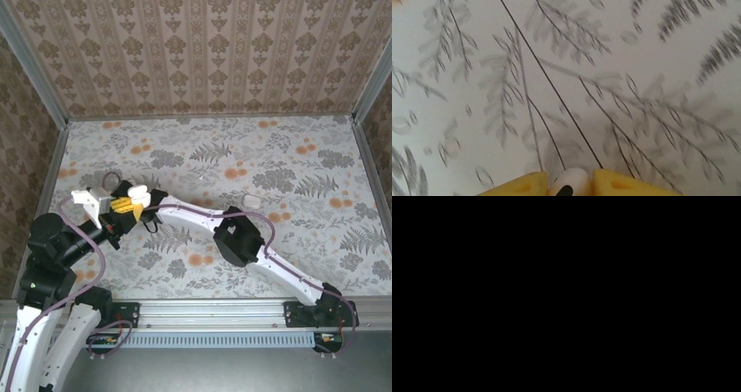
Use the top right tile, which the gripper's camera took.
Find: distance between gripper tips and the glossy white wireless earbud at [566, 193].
0.007 meters
